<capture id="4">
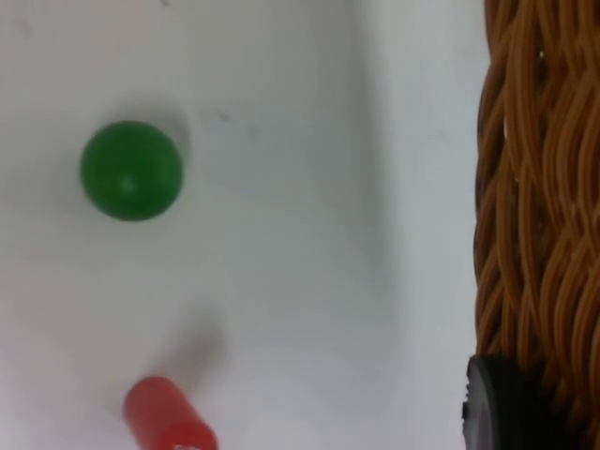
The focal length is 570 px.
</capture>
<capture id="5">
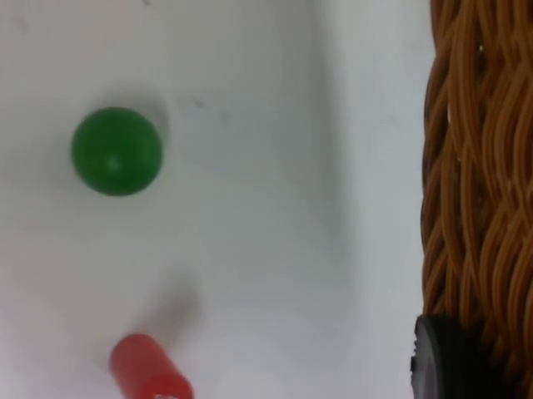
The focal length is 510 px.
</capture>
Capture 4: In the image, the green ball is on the left.
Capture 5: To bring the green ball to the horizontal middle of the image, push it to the right.
